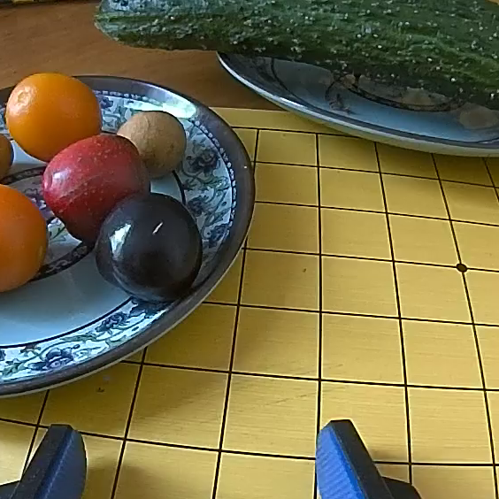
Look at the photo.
The dark plum, when compared with the blue-patterned plate at (61,361) in the photo, sits on the right.
In image terms, the vertical direction the dark plum must move to reach the blue-patterned plate at (61,361) is down.
